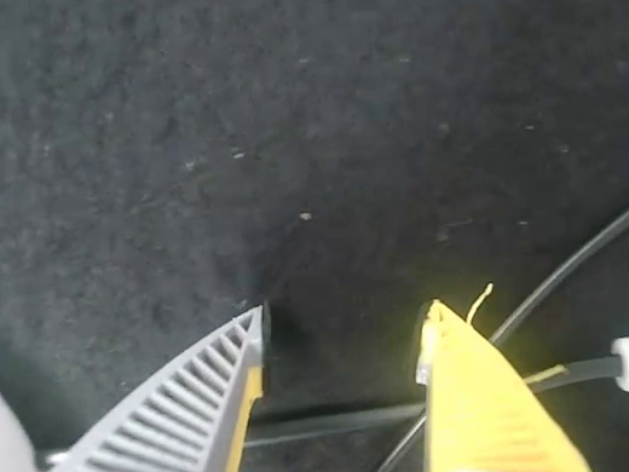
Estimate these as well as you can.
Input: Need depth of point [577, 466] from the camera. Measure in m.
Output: 0.080 m
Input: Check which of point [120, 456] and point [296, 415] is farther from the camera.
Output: point [296, 415]
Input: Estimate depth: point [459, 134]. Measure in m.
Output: 0.126 m
